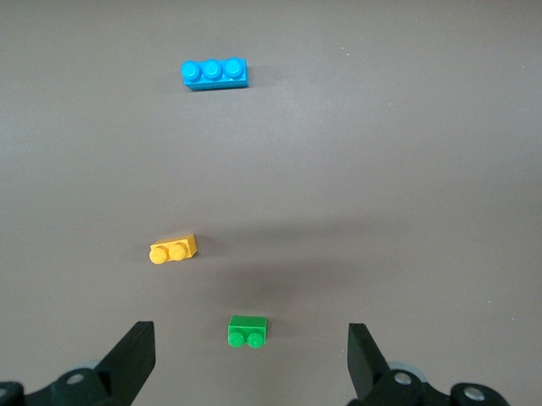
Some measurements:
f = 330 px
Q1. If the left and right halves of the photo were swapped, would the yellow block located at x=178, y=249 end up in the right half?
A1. yes

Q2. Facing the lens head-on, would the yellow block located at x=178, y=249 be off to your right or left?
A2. right

